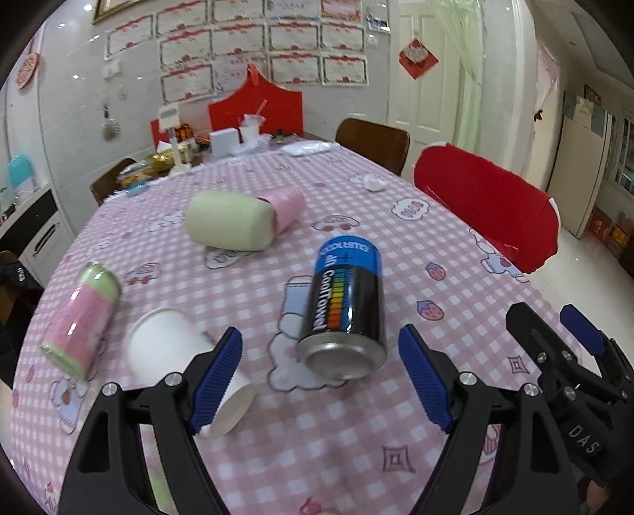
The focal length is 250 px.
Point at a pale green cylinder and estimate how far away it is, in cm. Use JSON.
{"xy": [230, 221], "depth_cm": 27.3}
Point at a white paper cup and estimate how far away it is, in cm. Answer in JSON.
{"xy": [174, 348], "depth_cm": 13.6}
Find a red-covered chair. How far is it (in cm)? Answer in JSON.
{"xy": [487, 206], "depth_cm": 47.7}
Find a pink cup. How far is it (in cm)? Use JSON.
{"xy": [281, 206], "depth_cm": 31.3}
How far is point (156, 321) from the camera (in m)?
0.145
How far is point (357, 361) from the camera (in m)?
0.154
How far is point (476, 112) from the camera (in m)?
1.400
